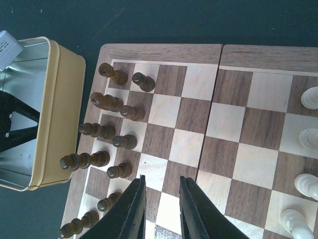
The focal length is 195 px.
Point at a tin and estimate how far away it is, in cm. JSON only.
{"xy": [65, 100], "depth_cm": 24.2}
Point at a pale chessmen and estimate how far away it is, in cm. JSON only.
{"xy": [308, 140], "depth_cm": 14.2}
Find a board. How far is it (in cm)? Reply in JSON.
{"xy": [219, 52], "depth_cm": 17.7}
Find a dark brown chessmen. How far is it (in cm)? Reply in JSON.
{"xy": [107, 102], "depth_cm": 18.8}
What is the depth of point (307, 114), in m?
0.15
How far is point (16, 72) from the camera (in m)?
0.34
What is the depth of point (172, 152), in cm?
18.4
